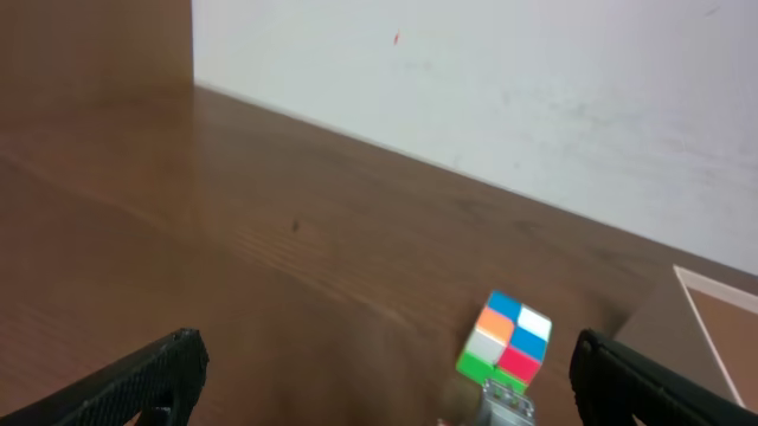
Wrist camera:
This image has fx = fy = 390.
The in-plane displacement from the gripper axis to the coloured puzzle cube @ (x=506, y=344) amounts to 3.5 in right and 5.1 in down.
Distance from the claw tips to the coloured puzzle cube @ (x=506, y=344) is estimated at 8.0 in.
